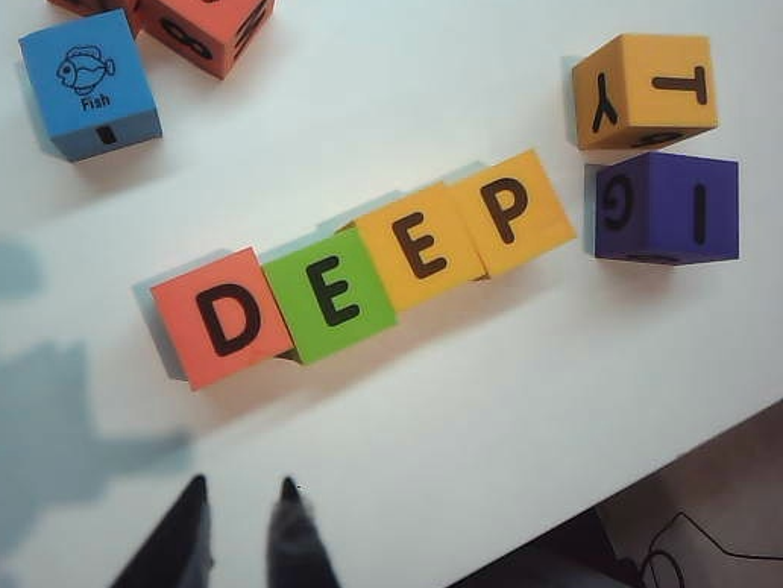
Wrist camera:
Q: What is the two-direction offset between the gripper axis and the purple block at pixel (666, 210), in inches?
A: right by 7.4 inches / down by 3.3 inches
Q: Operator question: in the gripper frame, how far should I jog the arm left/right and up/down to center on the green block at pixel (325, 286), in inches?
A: right by 0.6 inches / down by 3.9 inches
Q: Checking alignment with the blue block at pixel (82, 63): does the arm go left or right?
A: left
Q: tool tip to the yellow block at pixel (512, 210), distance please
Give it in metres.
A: 0.272 metres
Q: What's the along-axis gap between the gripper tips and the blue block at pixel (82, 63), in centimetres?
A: 24.9 centimetres
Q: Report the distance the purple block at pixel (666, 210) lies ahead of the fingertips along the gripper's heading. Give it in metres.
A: 0.249 metres
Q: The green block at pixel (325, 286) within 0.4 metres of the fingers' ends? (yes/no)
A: yes
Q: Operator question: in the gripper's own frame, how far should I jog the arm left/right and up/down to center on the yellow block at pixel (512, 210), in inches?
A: right by 4.2 inches / down by 3.1 inches
